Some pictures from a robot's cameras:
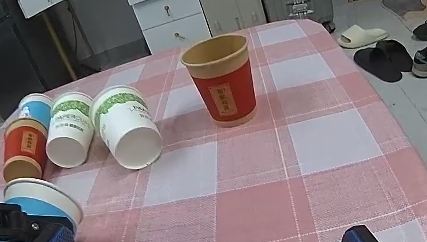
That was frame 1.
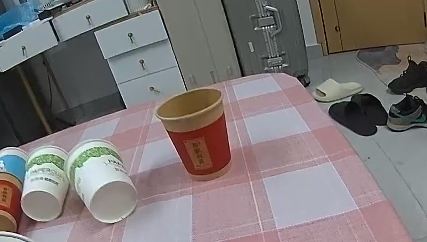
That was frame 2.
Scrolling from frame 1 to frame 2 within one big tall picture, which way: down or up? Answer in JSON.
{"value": "up"}
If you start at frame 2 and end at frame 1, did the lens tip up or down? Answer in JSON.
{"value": "down"}
